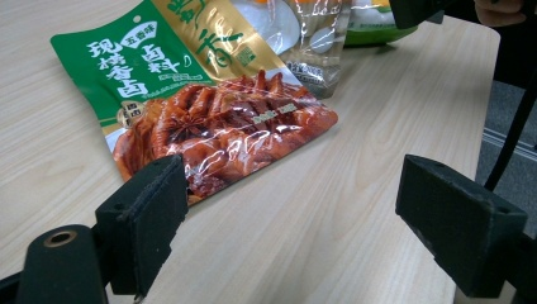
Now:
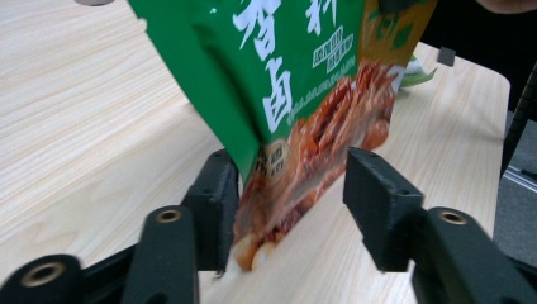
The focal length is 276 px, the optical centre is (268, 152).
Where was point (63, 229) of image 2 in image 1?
[72, 165]
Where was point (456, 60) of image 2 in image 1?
[445, 18]
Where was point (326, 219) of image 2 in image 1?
[314, 150]
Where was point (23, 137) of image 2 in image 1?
[35, 98]
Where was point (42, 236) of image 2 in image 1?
[54, 170]
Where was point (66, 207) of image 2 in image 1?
[74, 148]
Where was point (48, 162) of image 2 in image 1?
[58, 116]
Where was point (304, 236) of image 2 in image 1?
[294, 163]
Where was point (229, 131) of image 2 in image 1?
moved
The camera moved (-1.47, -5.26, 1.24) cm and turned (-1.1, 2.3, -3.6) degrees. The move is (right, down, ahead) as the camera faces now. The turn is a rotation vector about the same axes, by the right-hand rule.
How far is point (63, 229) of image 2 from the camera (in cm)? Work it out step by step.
In image 1: (72, 165)
Lens distortion: small
Without the rotation = (72, 165) rotated by (1.1, -2.3, 3.6) degrees = (55, 147)
Parallax in y = 147 - 229 = -82 px
Pixels from centre = 147 - 152 = -5 px
Depth = (focal length * move down - pixels from centre * move ahead) / parallax = (276 * (-5.26) - (-5) * 1.24) / (-82) = (-1451.76 - (-6.2)) / (-82) = -1445.56 / (-82) = 17.6 cm
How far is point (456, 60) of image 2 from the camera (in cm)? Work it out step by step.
In image 1: (445, 18)
Lens distortion: small
Without the rotation = (445, 18) rotated by (1.1, -2.3, 3.6) degrees = (439, 26)
Parallax in y = 26 - 60 = -34 px
Pixels from centre = 26 - 152 = -126 px
Depth = (focal length * move down - pixels from centre * move ahead) / parallax = (276 * (-5.26) - (-126) * 1.24) / (-34) = (-1451.76 - (-156.24)) / (-34) = -1295.52 / (-34) = 38.1 cm
